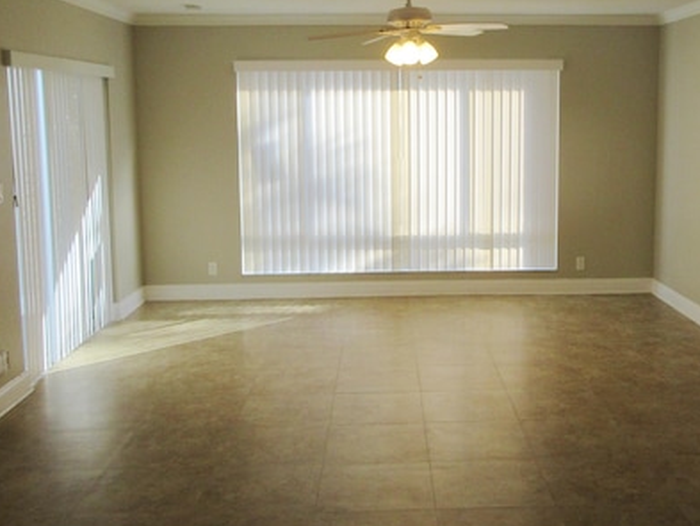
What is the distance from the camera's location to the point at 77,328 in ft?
19.8

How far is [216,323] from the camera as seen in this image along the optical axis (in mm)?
6564

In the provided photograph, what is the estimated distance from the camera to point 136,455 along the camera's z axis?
4.11 m

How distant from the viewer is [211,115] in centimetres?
705

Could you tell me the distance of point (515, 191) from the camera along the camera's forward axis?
23.3 ft

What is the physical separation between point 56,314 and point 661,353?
4278mm

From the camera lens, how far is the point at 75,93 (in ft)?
19.1

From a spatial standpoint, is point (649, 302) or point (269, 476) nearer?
point (269, 476)

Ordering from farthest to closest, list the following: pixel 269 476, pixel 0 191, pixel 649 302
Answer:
pixel 649 302, pixel 0 191, pixel 269 476

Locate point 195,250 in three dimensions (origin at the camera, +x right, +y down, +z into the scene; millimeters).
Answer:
(-1413, -126, 7289)

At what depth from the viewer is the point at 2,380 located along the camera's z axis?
187 inches

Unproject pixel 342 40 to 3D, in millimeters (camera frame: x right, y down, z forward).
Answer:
(-61, -1998, 6826)

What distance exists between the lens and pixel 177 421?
452 cm

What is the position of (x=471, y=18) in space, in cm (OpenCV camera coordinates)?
(109, -219, 672)

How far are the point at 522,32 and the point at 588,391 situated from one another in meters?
3.56

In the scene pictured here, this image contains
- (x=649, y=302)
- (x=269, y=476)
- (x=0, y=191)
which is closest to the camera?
(x=269, y=476)

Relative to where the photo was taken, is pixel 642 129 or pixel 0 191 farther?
pixel 642 129

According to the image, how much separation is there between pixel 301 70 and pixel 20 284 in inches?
123

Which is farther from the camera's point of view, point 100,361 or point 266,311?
point 266,311

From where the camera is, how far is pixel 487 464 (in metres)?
3.81

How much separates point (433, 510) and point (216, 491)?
1.01 metres

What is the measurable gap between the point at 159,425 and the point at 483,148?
3.94m

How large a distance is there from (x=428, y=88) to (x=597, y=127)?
162 centimetres
